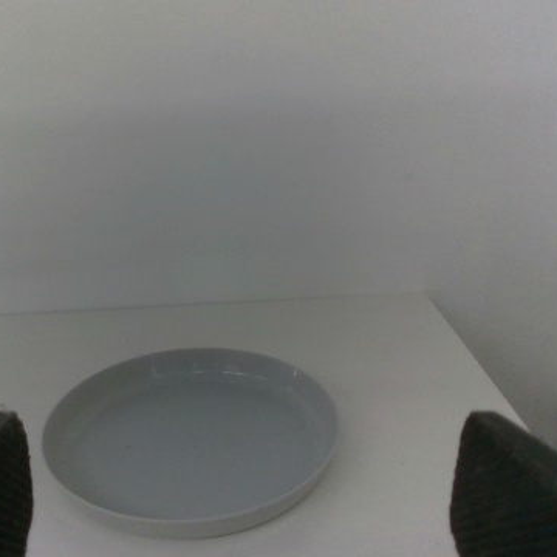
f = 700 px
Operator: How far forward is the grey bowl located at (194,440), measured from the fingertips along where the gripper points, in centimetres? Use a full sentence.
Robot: The along-axis distance from the fingertips to the grey bowl located at (194,440) works out to 29.1 cm.
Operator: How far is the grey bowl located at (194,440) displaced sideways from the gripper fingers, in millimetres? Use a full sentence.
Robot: The left/right displacement of the grey bowl located at (194,440) relative to the tool tip is 16 mm to the left.
